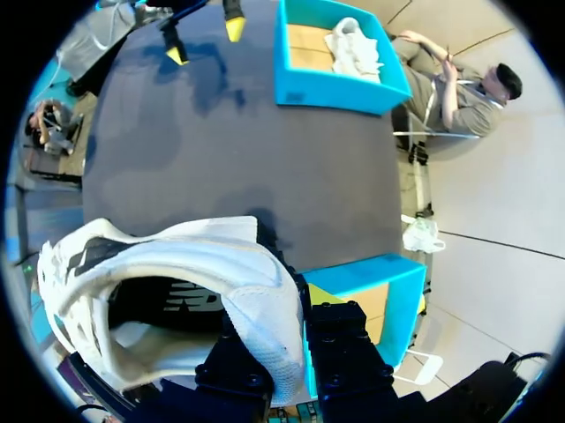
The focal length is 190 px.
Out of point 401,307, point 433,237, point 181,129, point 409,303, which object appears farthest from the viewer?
point 433,237

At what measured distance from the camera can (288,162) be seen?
0.405m

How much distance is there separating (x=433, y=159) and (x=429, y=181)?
0.212 metres

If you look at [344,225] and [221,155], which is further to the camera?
[344,225]

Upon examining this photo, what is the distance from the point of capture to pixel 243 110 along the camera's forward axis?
0.372 meters

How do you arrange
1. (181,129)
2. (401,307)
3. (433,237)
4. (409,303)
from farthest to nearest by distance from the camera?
(433,237) > (401,307) > (409,303) > (181,129)

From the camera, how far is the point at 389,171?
46.1cm

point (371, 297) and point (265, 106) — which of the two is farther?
point (371, 297)

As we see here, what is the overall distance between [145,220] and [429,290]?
2209 millimetres

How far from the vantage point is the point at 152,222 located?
34.9 cm

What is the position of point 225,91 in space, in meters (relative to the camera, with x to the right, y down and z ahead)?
(-0.170, -0.309, 0.357)

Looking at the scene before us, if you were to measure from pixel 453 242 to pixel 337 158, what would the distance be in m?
1.446

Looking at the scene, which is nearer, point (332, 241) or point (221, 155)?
point (221, 155)

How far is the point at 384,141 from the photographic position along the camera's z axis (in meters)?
0.451

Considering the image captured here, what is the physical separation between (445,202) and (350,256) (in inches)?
52.96

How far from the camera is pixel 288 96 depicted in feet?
1.141

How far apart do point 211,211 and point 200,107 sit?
26.0 centimetres

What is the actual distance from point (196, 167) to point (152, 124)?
0.194 meters

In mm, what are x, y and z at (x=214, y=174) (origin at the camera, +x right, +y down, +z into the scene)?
(-177, -94, 374)

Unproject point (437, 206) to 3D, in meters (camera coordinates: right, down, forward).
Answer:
(1.246, -0.088, 1.278)

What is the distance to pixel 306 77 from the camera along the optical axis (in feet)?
0.910

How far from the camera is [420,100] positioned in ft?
2.409

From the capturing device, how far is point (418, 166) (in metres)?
1.395
